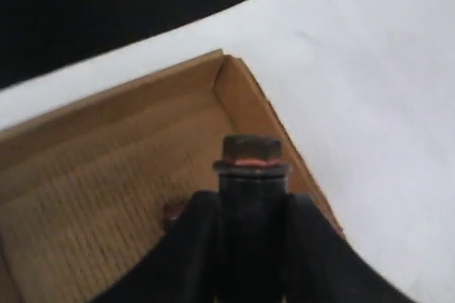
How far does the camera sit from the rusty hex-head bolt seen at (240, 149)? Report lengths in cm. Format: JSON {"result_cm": 11.1}
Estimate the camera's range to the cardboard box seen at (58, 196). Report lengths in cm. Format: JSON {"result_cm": 24.8}
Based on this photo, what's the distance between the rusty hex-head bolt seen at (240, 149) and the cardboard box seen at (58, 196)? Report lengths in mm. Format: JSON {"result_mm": 175}
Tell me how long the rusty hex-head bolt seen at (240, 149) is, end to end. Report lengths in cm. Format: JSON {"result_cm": 1.5}
